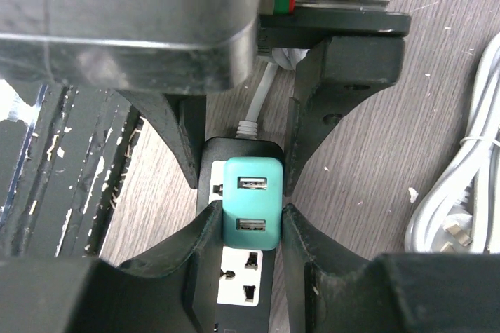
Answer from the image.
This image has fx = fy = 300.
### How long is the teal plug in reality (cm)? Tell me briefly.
My estimate is 3.9cm.

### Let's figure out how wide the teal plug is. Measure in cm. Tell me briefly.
Somewhere near 2.5cm.

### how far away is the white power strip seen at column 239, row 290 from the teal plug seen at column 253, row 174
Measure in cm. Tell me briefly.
Roughly 7.9cm.

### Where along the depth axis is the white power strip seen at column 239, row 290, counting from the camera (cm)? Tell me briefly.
About 17.1cm from the camera.

